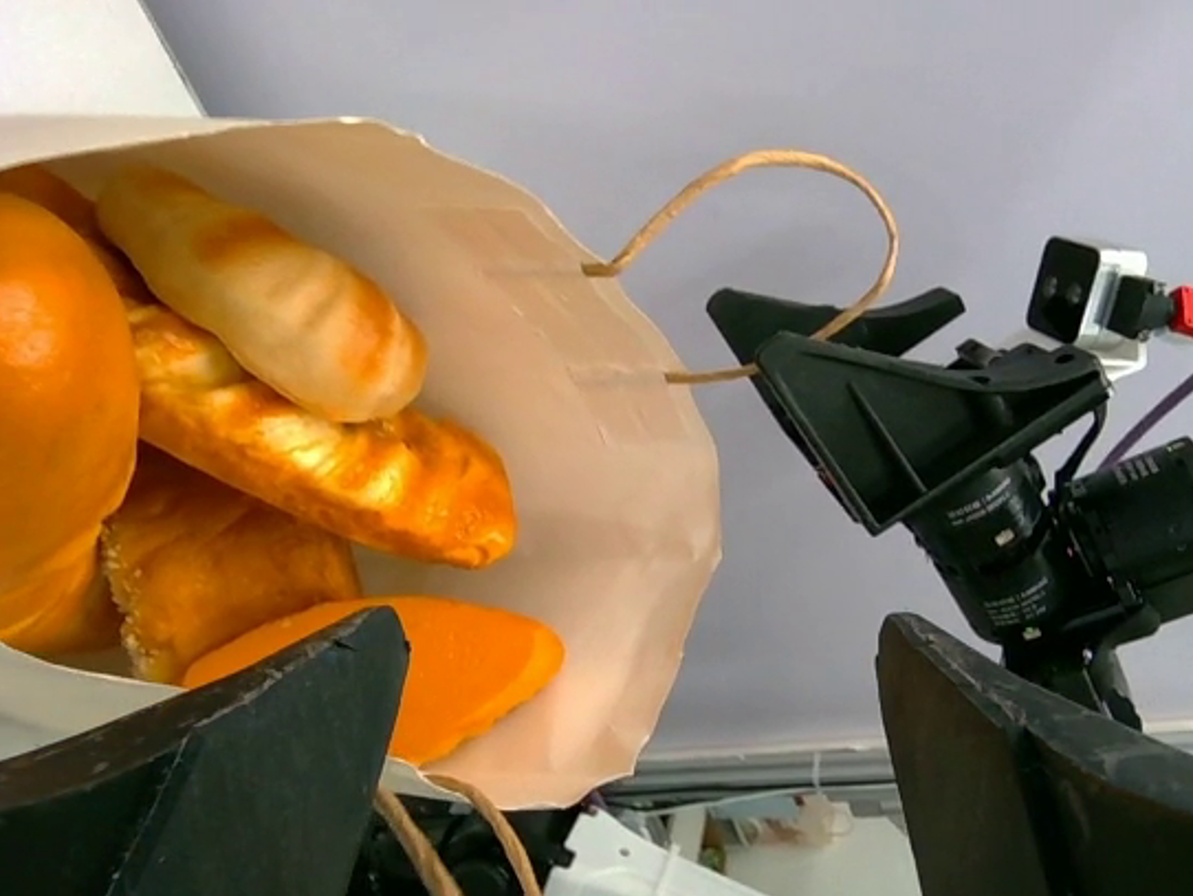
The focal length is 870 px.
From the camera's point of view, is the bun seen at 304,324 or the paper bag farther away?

the paper bag

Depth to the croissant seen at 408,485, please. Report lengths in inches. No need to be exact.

around 12 inches

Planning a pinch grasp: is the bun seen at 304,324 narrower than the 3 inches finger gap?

yes

